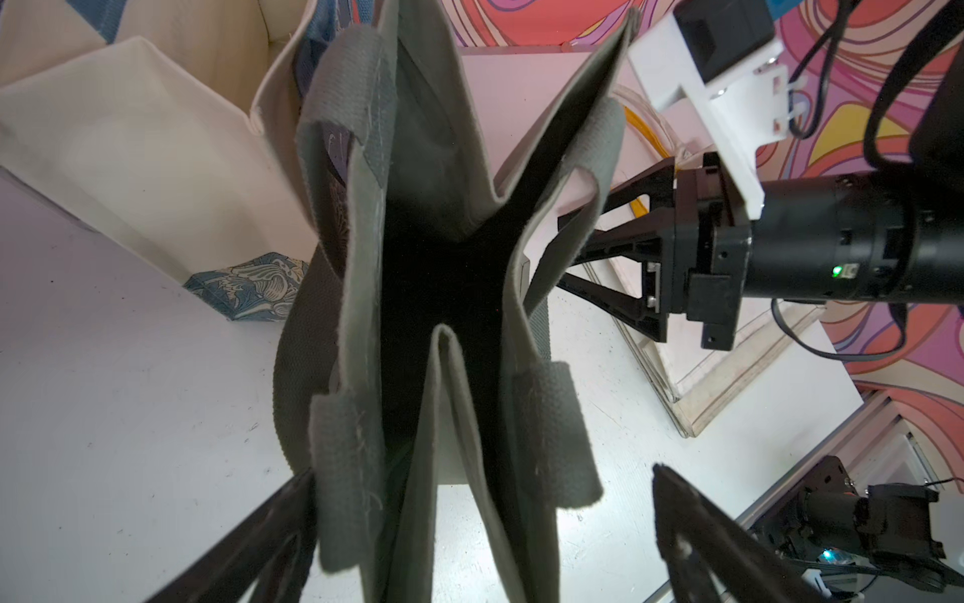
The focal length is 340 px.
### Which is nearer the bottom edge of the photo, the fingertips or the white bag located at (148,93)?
the fingertips

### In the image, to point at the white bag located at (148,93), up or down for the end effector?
up

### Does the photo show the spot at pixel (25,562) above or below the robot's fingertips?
below

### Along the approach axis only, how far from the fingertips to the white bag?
9.4 cm

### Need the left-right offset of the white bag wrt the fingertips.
left 13.6 cm

